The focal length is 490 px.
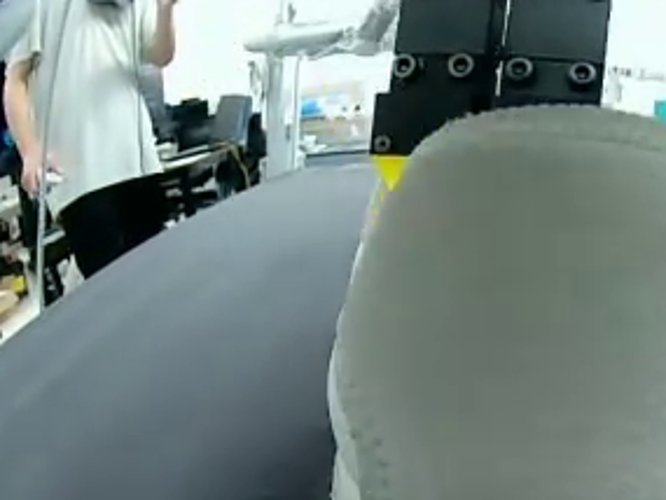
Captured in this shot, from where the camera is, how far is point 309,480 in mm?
164

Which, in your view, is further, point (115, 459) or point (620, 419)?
point (115, 459)

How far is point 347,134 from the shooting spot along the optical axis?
4569 mm

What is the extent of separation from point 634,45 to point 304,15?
3.475 metres

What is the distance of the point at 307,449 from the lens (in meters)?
0.180

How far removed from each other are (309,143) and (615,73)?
8.227 ft

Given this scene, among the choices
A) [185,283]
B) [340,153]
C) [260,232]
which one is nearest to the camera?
[185,283]

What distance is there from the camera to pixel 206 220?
64.8 centimetres

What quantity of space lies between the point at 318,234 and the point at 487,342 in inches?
17.20

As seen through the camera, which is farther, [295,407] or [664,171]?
[295,407]

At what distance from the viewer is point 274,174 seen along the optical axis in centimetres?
232.6

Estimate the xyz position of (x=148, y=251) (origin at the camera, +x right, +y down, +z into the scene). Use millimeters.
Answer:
(-220, -9, 552)

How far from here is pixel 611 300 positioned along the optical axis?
0.156 ft

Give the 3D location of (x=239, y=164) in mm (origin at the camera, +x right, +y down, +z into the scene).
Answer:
(-501, -440, 2496)

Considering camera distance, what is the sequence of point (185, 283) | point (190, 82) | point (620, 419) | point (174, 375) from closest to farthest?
point (620, 419) < point (174, 375) < point (185, 283) < point (190, 82)

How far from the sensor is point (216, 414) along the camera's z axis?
0.215m

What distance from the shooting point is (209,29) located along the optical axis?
15.281ft

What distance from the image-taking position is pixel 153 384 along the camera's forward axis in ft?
0.832

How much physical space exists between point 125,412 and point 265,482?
0.349ft

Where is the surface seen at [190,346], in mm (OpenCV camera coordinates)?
(-90, 53, 290)

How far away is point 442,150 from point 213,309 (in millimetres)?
300

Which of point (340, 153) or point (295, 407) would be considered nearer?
point (295, 407)

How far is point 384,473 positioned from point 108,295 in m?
0.424
